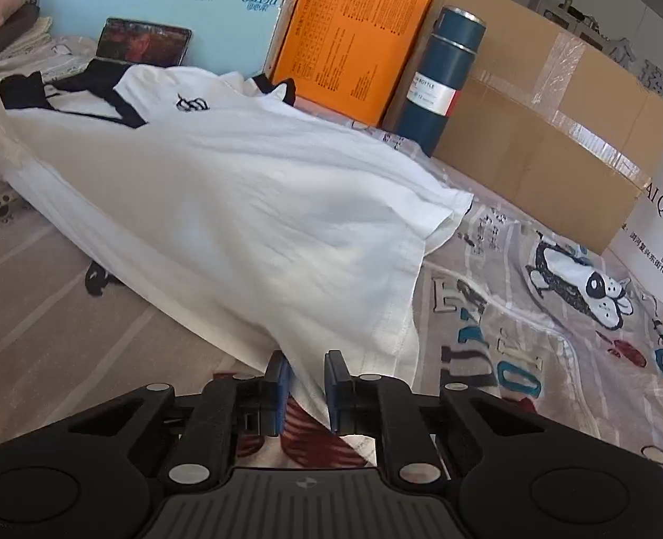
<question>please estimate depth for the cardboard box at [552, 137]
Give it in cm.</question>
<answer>47.3 cm.</answer>
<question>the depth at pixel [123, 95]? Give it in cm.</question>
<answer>34.7 cm.</answer>
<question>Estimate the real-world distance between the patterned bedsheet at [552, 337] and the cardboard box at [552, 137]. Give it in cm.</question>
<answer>33.4 cm.</answer>
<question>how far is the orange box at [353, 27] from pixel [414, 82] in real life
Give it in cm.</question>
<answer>14.6 cm.</answer>
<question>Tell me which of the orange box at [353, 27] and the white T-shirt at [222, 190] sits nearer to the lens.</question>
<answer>The white T-shirt.</answer>
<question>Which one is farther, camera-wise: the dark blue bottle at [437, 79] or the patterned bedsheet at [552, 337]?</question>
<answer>The dark blue bottle.</answer>
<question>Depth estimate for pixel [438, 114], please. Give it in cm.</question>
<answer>46.8 cm.</answer>
